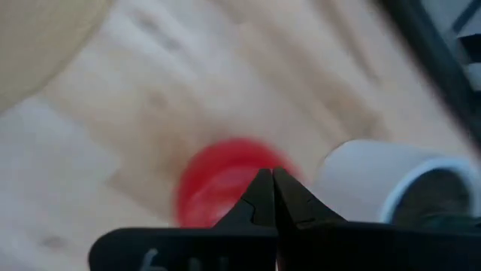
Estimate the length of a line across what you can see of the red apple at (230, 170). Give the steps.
Real size ≈ 8.3 cm
Edge pixels: (176, 211), (264, 145)
Size in pixels = sqrt((264 - 176)^2 + (211 - 145)^2) = 110 px
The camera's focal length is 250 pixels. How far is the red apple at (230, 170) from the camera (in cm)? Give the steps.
Depth = focal length * real size / size in pixels = 250 * 8.3 / 110 = 18.9 cm
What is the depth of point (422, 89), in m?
0.232
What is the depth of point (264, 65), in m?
0.184
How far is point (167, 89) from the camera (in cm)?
16.8
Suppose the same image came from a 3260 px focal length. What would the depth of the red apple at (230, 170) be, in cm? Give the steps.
Depth = focal length * real size / size in pixels = 3260 * 8.3 / 110 = 246.0 cm
